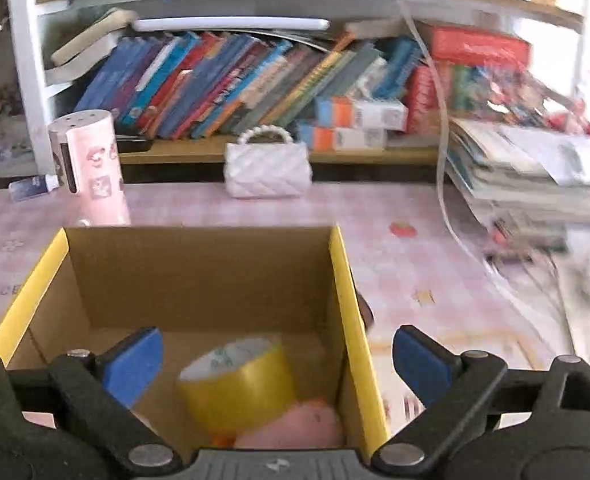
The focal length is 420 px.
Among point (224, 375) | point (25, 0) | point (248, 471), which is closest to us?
point (248, 471)

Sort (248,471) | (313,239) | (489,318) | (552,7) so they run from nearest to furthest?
(248,471) → (313,239) → (489,318) → (552,7)

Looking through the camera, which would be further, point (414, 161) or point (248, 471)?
point (414, 161)

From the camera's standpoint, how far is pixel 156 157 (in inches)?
27.27

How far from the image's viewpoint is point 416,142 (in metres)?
0.729

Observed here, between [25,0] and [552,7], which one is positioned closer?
[25,0]

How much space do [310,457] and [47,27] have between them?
0.793 metres

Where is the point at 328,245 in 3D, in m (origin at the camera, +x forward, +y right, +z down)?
(0.356, 0.028, 0.004)

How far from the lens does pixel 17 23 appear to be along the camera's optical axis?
513mm

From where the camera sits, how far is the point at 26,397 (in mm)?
74

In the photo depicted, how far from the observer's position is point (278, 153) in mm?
639

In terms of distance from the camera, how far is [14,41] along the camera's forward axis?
52.8 centimetres

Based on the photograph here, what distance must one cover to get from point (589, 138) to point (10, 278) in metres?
0.928

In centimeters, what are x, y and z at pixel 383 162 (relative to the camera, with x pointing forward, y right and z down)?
(71.2, 15.2, -13.1)

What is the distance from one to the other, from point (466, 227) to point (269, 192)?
0.295 metres

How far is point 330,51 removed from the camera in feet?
2.187

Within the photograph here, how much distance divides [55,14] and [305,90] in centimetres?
49.6

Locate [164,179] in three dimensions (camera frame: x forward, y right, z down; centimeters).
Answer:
(71.6, -22.6, -10.4)

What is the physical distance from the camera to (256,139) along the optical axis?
71.1 centimetres

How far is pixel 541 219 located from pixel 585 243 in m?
0.076

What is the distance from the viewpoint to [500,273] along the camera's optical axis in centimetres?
48.8

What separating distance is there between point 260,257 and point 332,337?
9.0cm
